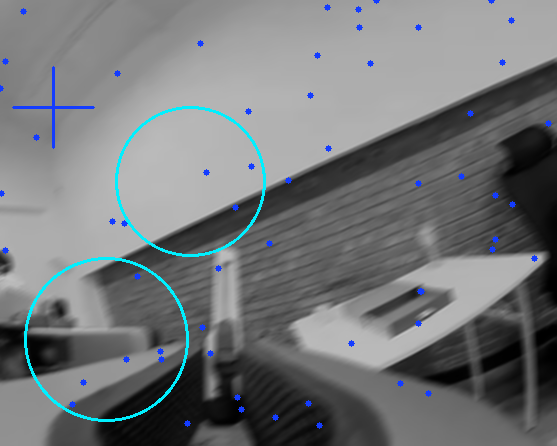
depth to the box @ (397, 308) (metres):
0.8
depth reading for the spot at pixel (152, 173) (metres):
1.6
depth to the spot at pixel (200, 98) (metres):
1.5
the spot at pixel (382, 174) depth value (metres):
1.4
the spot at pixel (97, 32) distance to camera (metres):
1.4
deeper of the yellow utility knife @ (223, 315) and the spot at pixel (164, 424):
yellow utility knife @ (223, 315)
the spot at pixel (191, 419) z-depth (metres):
0.1
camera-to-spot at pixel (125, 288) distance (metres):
1.8
